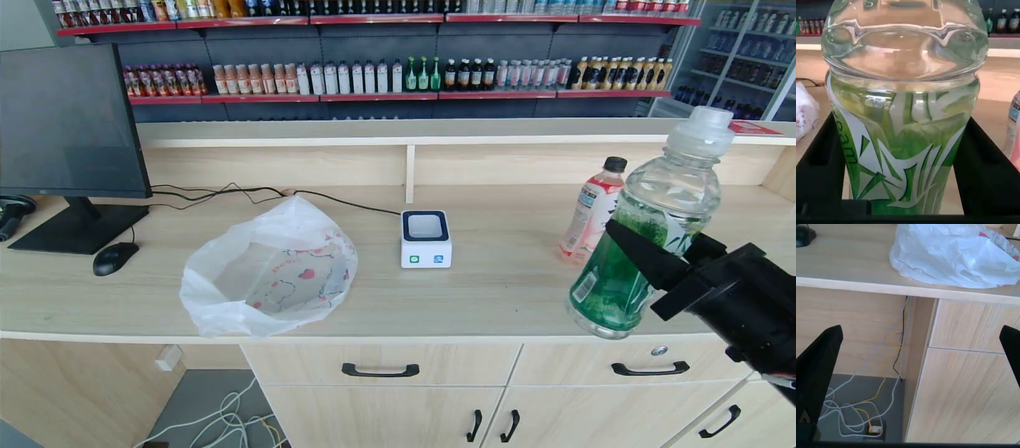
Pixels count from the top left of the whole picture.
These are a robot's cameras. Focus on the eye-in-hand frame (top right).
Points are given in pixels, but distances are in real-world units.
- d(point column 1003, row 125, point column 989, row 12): 66.9 in
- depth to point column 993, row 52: 19.2 in
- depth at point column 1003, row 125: 19.7 in
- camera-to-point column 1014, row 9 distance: 72.6 in
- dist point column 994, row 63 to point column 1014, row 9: 64.4 in
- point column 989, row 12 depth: 73.1 in
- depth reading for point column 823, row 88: 29.2 in
